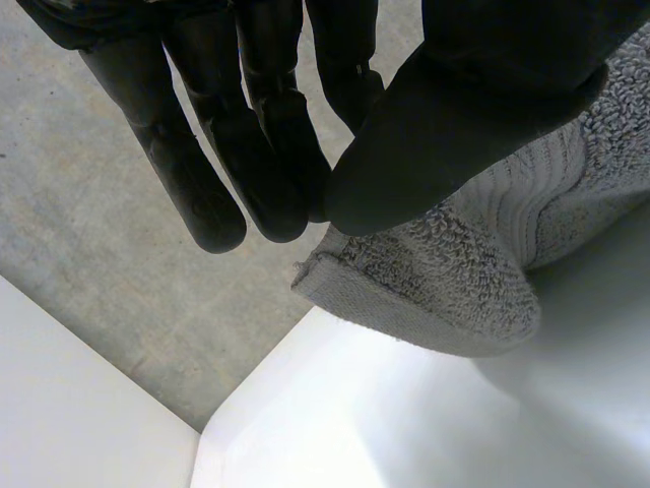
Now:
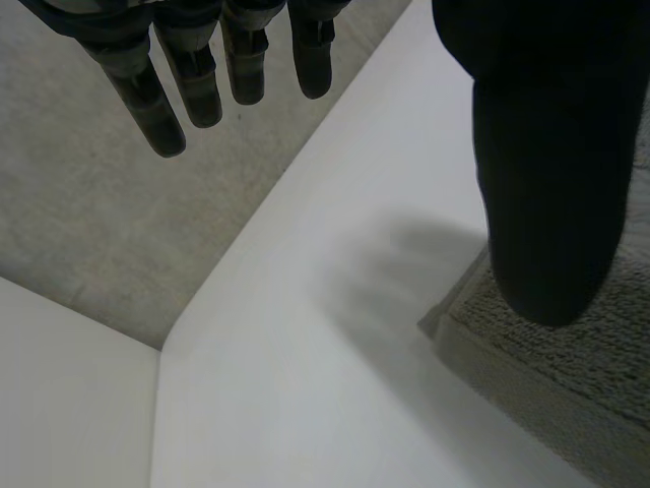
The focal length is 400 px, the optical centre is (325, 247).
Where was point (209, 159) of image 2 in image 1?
[277, 255]
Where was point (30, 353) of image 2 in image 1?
[90, 415]
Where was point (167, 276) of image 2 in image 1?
[220, 358]
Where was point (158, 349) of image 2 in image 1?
[199, 431]
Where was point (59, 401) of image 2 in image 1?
[104, 468]
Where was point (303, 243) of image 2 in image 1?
[355, 346]
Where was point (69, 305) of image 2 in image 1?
[128, 373]
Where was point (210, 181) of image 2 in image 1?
[275, 275]
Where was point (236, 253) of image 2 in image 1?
[288, 346]
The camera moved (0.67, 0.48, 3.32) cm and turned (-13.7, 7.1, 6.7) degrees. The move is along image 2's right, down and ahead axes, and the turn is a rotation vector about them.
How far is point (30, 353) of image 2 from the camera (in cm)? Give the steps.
In image 1: (90, 415)
Lens distortion: small
Without the rotation = (90, 415) rotated by (13.7, -7.1, -6.7) degrees = (57, 348)
Disparity in x = 57 - 30 = 27 px
Pixels from centre = 57 - 325 = -268 px
Depth = (focal length * move right - pixels from centre * move ahead) / disparity = (400 * 0.67 - (-268) * 3.32) / 27 = (268 - (-889.76)) / 27 = 1157.76 / 27 = 42.9 cm
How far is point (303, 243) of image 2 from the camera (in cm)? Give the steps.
In image 1: (355, 346)
Lens distortion: small
Without the rotation = (355, 346) rotated by (13.7, -7.1, -6.7) degrees = (311, 247)
Disparity in x = 311 - 303 = 8 px, too small to triangulate
Depth ≈ 39.7 cm
